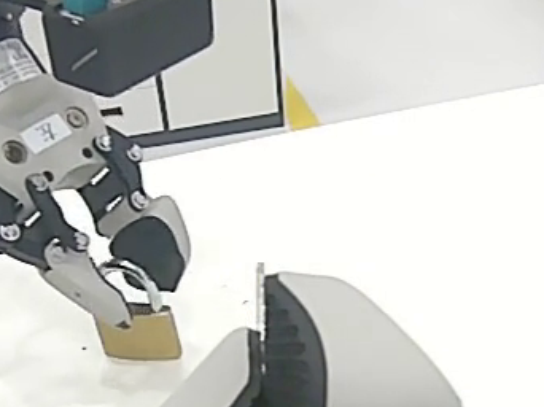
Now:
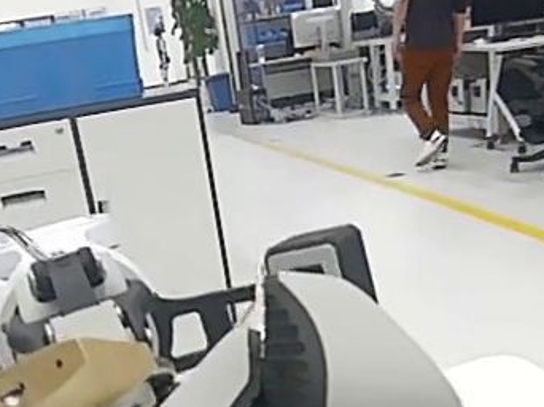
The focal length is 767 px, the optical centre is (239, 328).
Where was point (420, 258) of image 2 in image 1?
[481, 28]
